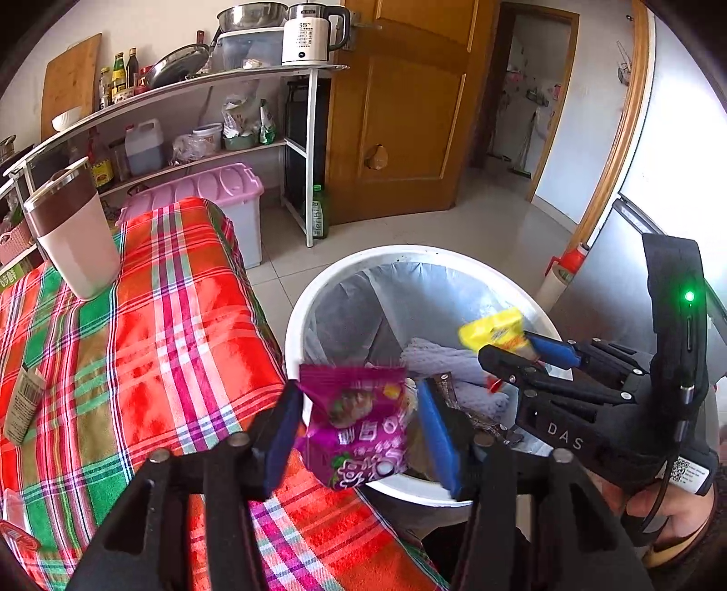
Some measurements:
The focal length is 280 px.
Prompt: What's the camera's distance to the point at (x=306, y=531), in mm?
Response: About 111 mm

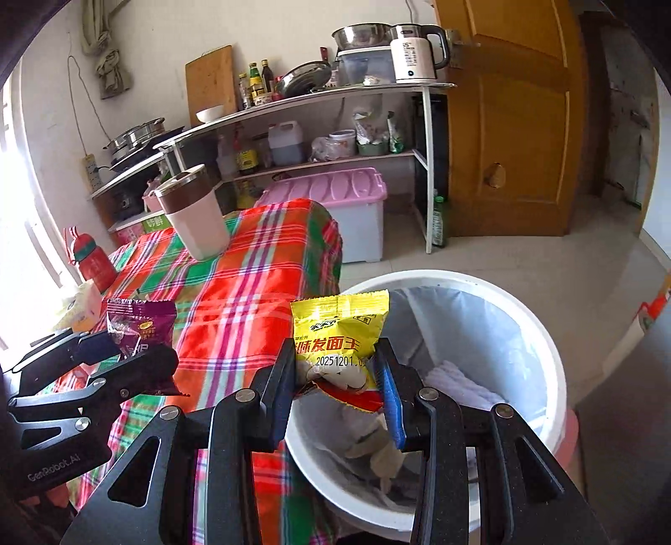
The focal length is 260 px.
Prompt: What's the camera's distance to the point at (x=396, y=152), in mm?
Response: About 1057 mm

